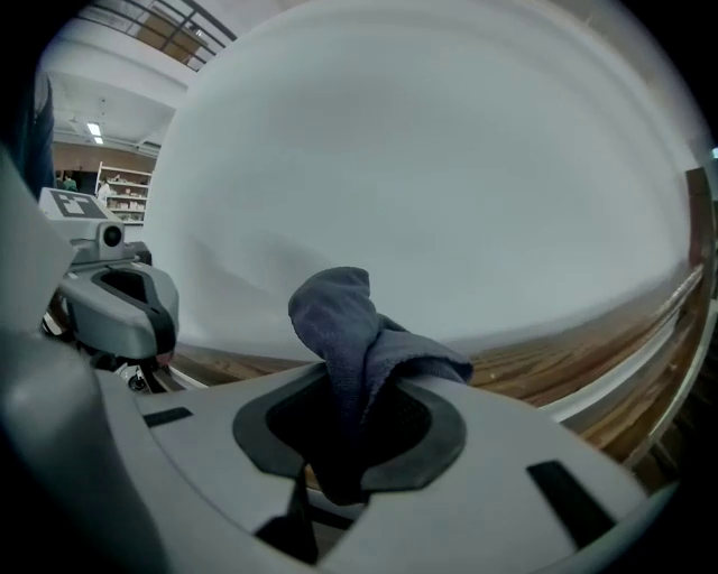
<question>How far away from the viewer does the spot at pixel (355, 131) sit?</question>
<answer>about 7.3 inches</answer>
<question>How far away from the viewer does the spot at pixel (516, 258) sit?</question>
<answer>about 6.6 inches</answer>
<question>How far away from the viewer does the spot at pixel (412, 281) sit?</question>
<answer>about 8.1 inches</answer>
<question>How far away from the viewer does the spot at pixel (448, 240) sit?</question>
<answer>about 7.4 inches</answer>
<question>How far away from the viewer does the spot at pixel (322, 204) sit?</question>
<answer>about 8.5 inches</answer>
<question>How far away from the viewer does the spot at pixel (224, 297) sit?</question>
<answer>about 11.5 inches</answer>
